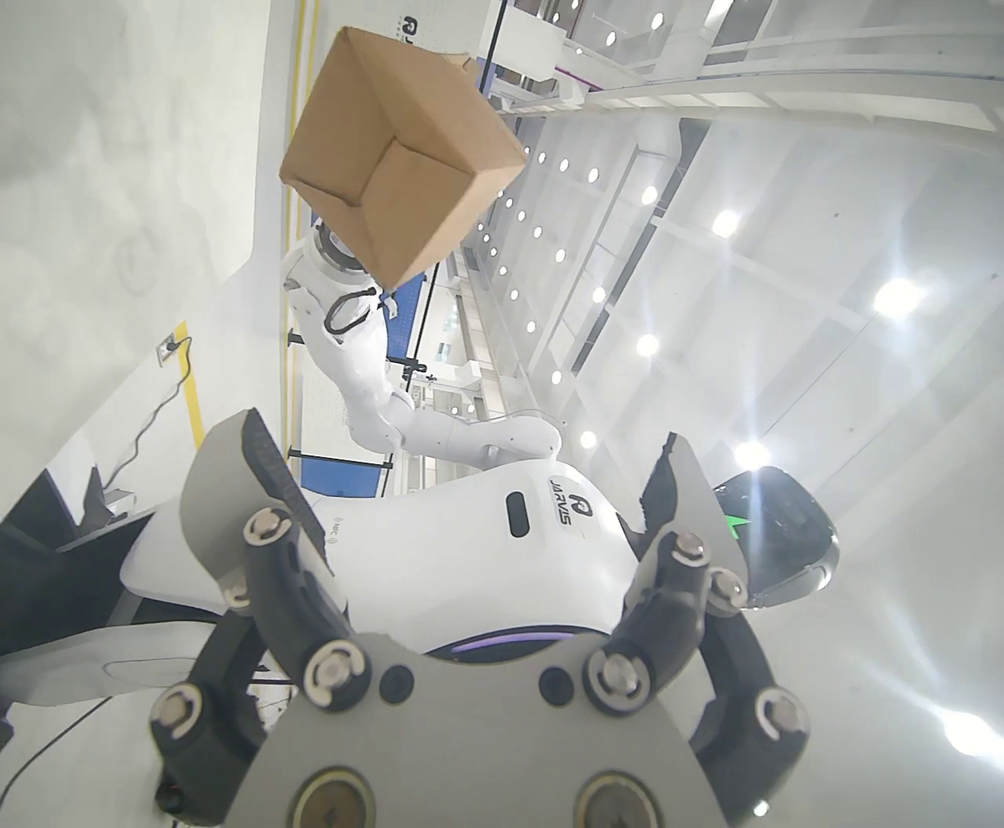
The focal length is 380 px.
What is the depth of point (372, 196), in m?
0.191
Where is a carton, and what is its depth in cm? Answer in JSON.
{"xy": [400, 168], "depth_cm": 17.6}
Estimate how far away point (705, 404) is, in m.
4.369
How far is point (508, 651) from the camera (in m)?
0.394
